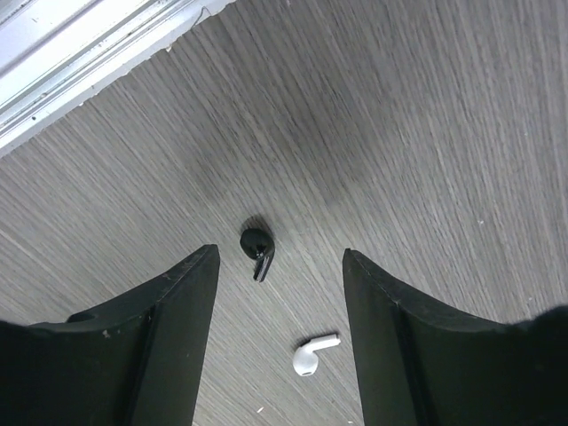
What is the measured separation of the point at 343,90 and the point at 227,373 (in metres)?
0.186

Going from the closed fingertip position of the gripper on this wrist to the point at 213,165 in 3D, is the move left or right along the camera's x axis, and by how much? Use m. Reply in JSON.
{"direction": "left", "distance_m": 0.030}

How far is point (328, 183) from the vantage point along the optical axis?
16.3 centimetres

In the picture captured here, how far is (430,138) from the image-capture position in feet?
0.505

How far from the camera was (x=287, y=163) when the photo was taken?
15.7 centimetres

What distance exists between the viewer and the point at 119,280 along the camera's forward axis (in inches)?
7.32

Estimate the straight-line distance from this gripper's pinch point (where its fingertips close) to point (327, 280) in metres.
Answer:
0.052

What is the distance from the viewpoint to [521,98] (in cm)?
14.6

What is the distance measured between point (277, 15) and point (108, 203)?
0.112 meters

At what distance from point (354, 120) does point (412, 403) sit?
0.371ft

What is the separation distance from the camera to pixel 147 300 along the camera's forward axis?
0.284 feet

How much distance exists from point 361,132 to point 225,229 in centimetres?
7.9

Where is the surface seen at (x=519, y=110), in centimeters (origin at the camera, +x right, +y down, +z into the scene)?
(10.2, -4.5, 14.9)

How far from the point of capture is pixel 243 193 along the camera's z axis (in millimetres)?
164

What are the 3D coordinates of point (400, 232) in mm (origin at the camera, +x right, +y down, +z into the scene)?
(60, 9, 177)

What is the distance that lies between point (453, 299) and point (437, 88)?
122mm

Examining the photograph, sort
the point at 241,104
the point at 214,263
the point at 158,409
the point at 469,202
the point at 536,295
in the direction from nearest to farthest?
1. the point at 158,409
2. the point at 214,263
3. the point at 241,104
4. the point at 469,202
5. the point at 536,295

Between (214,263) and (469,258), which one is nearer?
(214,263)

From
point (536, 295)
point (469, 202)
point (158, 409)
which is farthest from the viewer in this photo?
point (536, 295)

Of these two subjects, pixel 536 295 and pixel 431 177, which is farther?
pixel 536 295

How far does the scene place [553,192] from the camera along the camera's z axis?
16.9cm

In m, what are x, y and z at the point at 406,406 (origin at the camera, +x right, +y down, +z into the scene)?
(0.024, 0.038, 0.069)

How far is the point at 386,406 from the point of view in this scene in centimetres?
7.5

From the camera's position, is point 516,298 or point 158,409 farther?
point 516,298

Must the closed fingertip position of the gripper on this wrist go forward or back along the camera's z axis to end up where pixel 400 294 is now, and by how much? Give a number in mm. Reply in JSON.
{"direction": "back", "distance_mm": 56}

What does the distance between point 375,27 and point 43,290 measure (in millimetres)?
209

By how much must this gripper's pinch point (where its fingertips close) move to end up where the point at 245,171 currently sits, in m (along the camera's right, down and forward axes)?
(-0.015, -0.036, 0.009)
